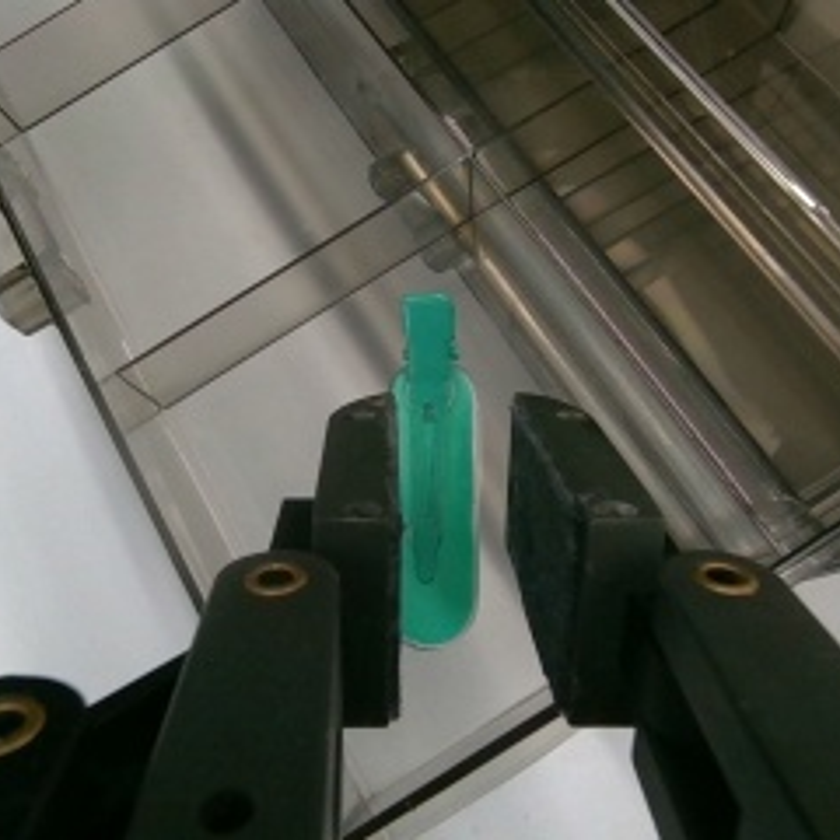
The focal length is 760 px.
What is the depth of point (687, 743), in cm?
6.7
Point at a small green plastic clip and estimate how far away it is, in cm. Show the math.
Location: (435, 386)
Edge pixels: (429, 294), (444, 641)
Apparent size = √((444 − 429)² + (641 − 294)²) = 347 px
Real size ≈ 4.3 cm
Distance from the camera = focal length × real size ÷ apparent size = 760 × 4.3 ÷ 347 = 9.4 cm
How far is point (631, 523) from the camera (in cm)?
7.3
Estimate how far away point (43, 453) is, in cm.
20.4
